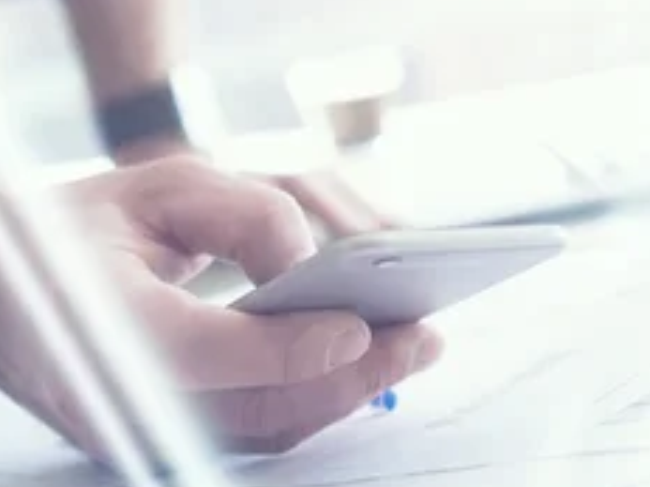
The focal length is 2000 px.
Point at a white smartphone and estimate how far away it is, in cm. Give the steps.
Location: (406, 271)
Endpoints: (234, 302), (564, 243)
Apparent size = sqrt((564 - 234)^2 + (302 - 243)^2) = 335 px
True size ≈ 12.5 cm
Depth = focal length * true size / apparent size = 2000 * 12.5 / 335 = 74.6 cm
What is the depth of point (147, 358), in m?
0.794
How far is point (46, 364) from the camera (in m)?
0.823
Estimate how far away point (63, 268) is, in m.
0.835
